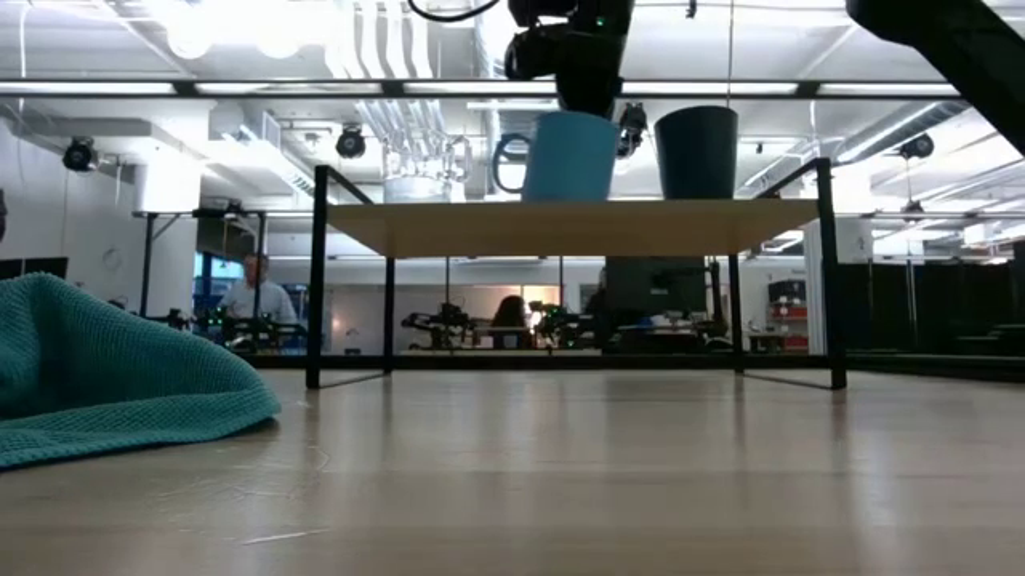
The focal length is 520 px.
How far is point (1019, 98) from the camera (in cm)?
39.1
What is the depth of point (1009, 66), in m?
0.395
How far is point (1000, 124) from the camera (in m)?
0.418
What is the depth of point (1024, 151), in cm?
41.4
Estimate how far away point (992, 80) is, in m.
0.399
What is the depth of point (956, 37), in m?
0.409
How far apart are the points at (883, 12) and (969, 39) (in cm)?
7.0
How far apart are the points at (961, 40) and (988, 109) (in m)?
0.060
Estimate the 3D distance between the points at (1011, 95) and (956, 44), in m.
0.056
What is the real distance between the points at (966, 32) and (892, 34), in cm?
5.8
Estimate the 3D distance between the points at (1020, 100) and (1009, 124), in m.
0.024
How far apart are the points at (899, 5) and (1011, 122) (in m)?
0.127
